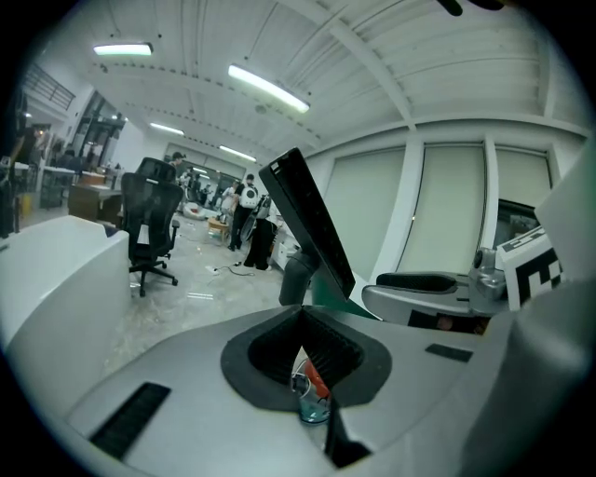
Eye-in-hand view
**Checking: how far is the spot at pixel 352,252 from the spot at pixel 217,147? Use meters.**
5.244 m

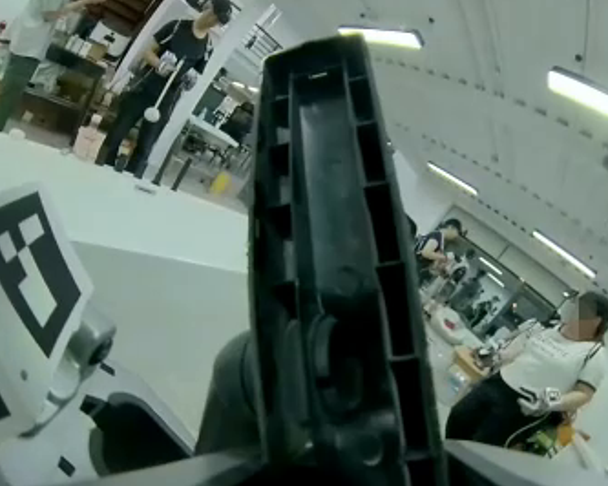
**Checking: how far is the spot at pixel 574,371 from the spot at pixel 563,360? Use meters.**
0.083 m

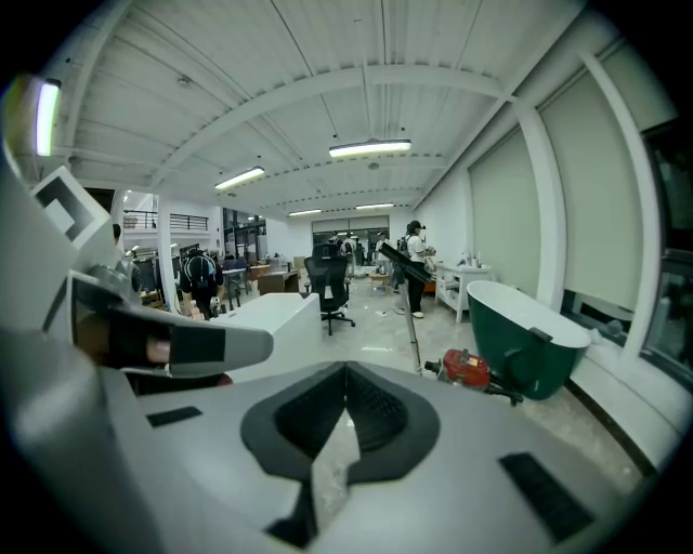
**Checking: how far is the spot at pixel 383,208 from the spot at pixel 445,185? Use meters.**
2.099 m

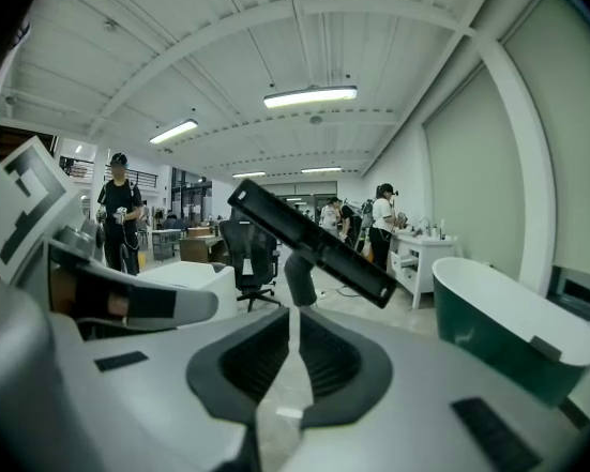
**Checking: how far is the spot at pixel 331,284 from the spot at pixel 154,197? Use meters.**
5.605 m

